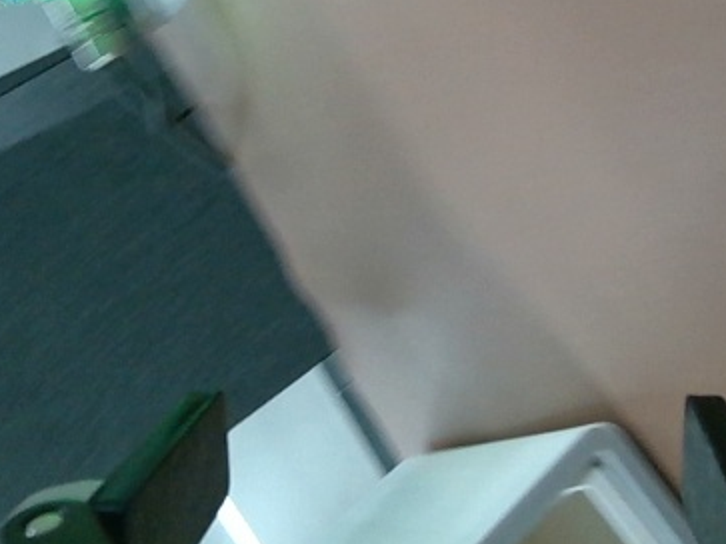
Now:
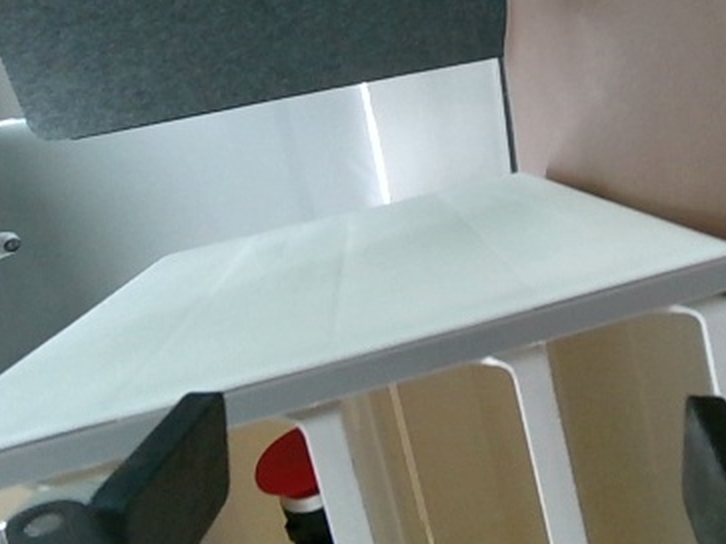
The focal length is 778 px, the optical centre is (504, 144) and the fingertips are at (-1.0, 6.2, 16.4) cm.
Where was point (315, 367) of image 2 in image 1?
out of view
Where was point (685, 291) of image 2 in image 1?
[566, 475]
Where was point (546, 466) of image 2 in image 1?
out of view
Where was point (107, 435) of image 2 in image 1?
out of view
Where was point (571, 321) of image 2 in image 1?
[505, 540]
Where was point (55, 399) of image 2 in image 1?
out of view
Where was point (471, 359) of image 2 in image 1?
out of view
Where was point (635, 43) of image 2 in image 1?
[448, 318]
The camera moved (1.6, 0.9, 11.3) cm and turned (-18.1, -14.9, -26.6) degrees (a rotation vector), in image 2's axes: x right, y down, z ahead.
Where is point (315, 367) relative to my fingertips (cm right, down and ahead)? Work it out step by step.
In image 1: out of view, so can't triangulate
Estimated depth ≈ 22.8 cm
Right of the camera = (x - centre x) × depth / focal length = (315 - 504) × 22.8 / 778 = -5.5 cm
Down from the camera = (y - centre y) × depth / focal length = (367 - 144) × 22.8 / 778 = 6.5 cm
From the fingertips = (right, down, depth) - fingertips = (-5.5, 6.5, 22.8) - (-1.0, 6.2, 16.4) = (-4.5, 0.3, 6.4) cm
Would closing now pinch that exact spot? no
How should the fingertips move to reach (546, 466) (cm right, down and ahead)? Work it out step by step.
In image 1: out of view, so can't triangulate
Estimated depth ≈ 24.7 cm
Right of the camera = (x - centre x) × depth / focal length = (546 - 504) × 24.7 / 778 = 1.3 cm
Down from the camera = (y - centre y) × depth / focal length = (466 - 144) × 24.7 / 778 = 10.2 cm
From the fingertips = (right, down, depth) - fingertips = (1.3, 10.2, 24.7) - (-1.0, 6.2, 16.4) = (2.3, 4.0, 8.3) cm
Would closing now pinch that exact spot? no
